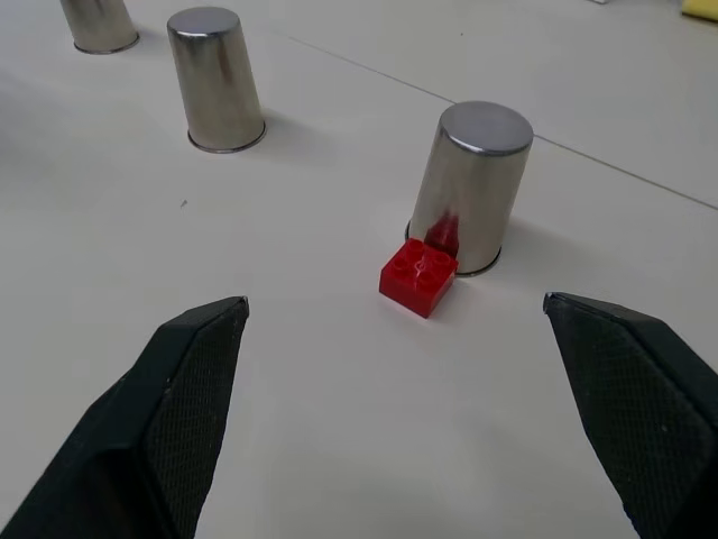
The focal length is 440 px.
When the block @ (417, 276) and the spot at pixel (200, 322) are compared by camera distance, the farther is the block @ (417, 276).
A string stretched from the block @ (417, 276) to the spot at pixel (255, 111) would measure 173 millimeters.
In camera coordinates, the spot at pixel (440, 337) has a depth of 214 millimeters.
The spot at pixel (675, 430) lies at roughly 62 millimeters from the camera.
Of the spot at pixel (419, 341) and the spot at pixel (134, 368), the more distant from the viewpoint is the spot at pixel (419, 341).
